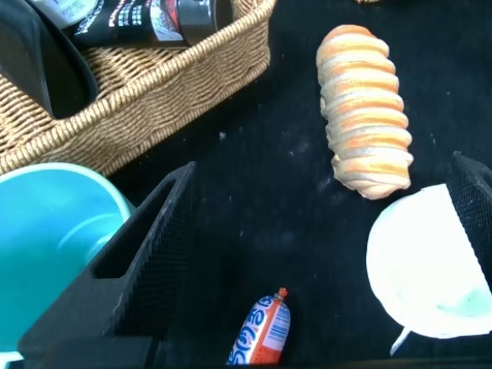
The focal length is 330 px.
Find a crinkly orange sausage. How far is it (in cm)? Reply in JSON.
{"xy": [262, 330], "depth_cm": 19.6}
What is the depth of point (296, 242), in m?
0.243
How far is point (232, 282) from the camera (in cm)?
22.9
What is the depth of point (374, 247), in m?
0.240
